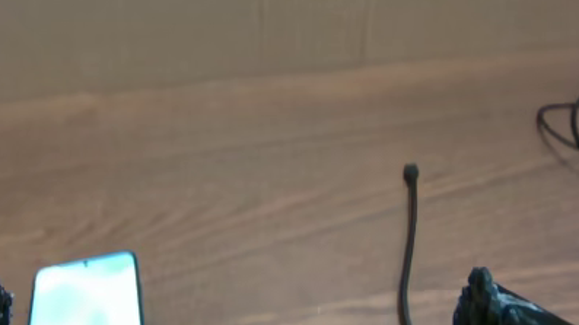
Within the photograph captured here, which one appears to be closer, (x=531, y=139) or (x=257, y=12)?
(x=531, y=139)

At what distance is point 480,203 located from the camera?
1.463 ft

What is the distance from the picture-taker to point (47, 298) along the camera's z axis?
323 millimetres

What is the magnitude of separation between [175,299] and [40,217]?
0.507ft

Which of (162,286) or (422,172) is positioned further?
(422,172)

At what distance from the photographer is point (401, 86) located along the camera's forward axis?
62.6 cm

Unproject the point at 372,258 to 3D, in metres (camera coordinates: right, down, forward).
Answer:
(0.063, 0.074, 0.384)

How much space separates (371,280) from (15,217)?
303 mm

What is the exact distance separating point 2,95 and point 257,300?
44.0 centimetres

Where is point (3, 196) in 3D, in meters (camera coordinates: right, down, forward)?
(-0.265, 0.032, 0.415)

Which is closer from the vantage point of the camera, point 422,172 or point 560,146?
point 422,172

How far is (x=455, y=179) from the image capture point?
47.2 centimetres

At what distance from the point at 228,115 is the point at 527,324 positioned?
48.6 centimetres

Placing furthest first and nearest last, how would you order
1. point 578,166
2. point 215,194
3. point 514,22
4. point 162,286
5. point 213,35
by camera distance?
point 514,22 > point 213,35 > point 578,166 > point 215,194 > point 162,286

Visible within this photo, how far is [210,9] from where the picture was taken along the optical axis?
57.7 cm

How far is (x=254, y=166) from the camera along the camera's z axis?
0.472 metres

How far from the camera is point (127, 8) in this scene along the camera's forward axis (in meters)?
0.545

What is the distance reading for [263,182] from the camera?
45.2cm

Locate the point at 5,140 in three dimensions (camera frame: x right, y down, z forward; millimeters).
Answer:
(-311, -23, 486)

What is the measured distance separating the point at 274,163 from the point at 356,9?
28.0 centimetres

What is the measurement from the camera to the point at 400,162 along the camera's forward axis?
19.27 inches

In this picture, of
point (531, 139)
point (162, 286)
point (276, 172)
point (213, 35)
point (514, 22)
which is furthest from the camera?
point (514, 22)

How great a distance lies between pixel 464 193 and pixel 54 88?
1.603 feet
